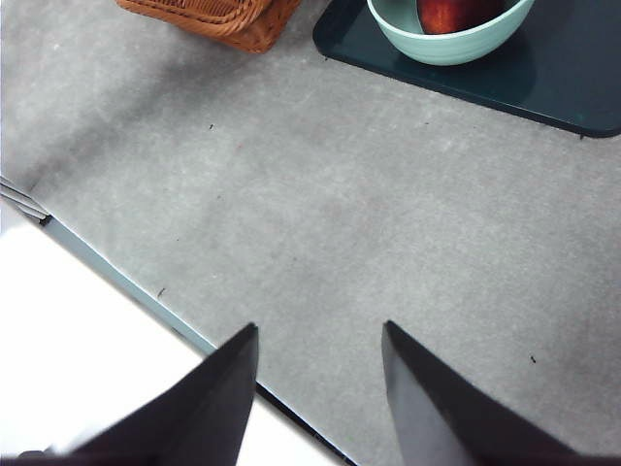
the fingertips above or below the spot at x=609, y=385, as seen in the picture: Above.
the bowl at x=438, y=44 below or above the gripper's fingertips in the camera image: Above.
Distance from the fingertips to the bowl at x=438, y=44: 23.8 cm.
